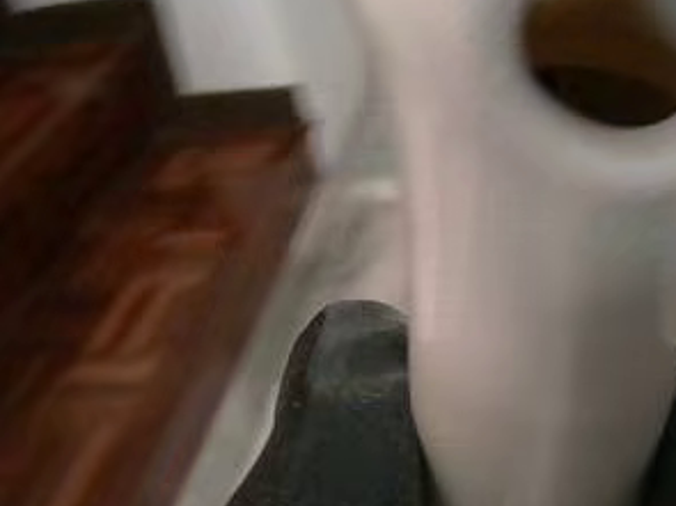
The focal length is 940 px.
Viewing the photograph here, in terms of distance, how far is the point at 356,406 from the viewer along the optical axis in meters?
0.071

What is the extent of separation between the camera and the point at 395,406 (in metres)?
0.071

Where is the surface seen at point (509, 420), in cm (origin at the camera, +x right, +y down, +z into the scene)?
(1.2, 1.2, 6.5)

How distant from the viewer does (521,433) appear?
6.6 cm

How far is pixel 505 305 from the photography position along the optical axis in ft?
0.195

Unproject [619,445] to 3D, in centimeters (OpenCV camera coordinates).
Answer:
(2.1, 1.4, 6.7)

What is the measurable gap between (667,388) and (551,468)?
10 mm

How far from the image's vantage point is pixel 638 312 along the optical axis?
0.059 meters

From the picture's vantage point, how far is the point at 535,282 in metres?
0.058

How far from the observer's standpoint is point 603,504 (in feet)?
0.235

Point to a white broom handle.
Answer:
(551, 209)

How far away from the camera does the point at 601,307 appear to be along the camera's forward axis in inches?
2.30
